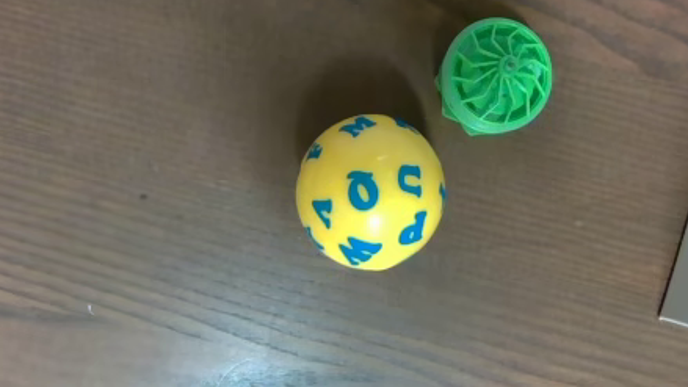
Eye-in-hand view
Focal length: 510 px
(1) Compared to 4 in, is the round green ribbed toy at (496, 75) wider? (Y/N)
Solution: N
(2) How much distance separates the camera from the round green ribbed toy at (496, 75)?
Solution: 22.7 cm
